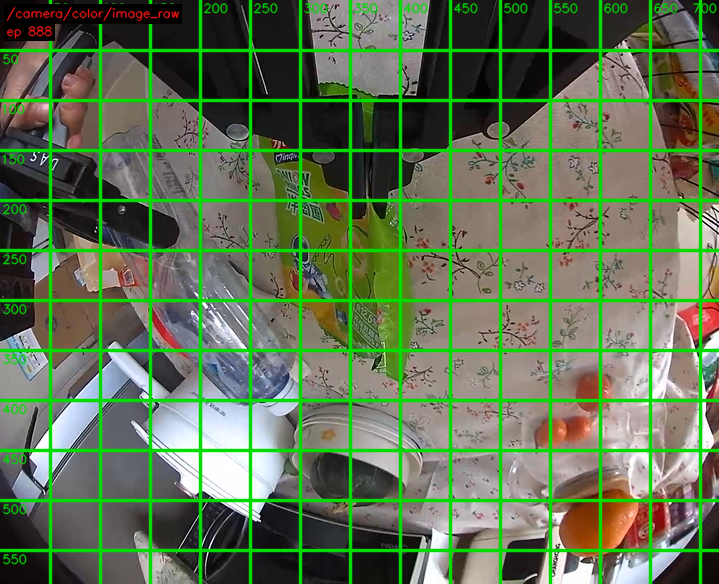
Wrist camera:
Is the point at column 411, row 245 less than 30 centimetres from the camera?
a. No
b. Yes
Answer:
b.
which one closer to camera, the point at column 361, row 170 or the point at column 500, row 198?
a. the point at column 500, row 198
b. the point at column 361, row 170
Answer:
b.
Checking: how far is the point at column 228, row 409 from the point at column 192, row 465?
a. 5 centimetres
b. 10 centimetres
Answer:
b.
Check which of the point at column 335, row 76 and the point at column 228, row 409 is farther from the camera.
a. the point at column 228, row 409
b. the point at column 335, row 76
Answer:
a.
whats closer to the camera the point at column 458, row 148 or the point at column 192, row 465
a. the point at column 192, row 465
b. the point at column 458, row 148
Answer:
b.
